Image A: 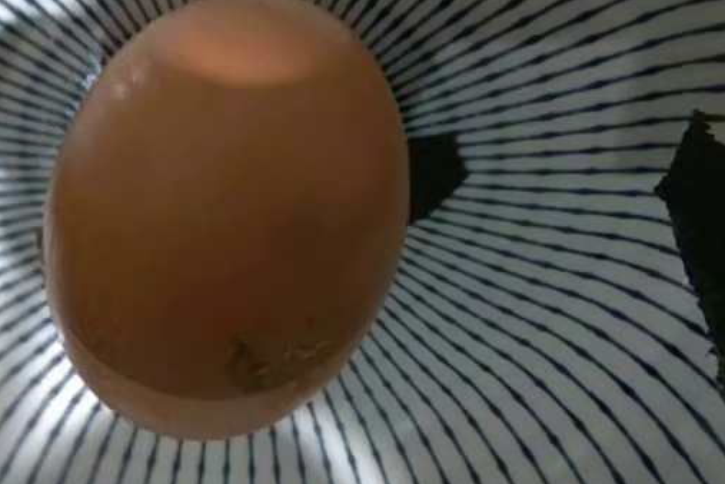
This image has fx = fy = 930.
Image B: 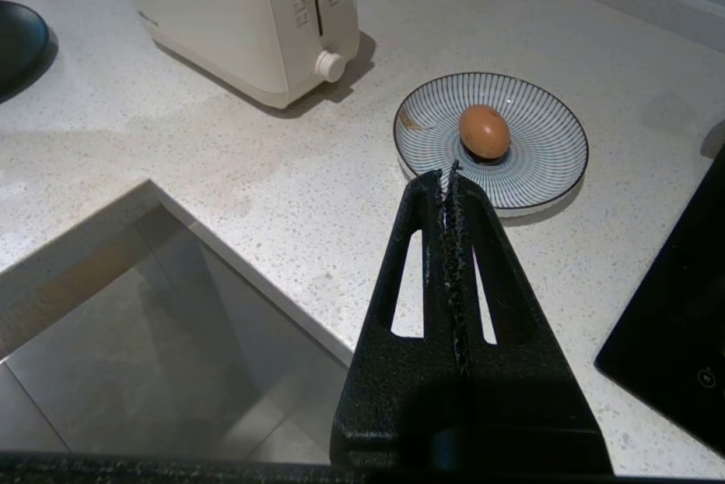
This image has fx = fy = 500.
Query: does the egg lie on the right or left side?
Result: right
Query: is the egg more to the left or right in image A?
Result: left
